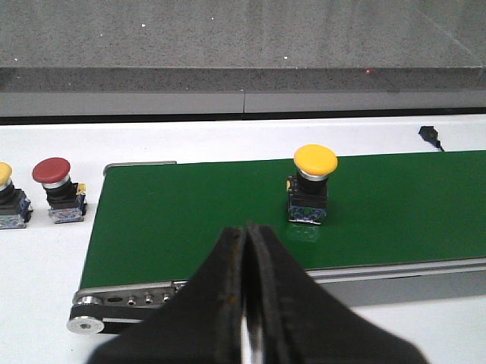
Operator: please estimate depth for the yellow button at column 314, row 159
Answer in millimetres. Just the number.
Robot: 341
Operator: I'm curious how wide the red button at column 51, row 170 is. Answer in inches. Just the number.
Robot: 1.5
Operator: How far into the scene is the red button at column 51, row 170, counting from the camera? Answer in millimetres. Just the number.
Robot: 401
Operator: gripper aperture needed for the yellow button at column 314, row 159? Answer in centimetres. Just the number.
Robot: 3.9
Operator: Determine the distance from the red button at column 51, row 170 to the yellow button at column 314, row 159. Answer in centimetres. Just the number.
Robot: 27.8
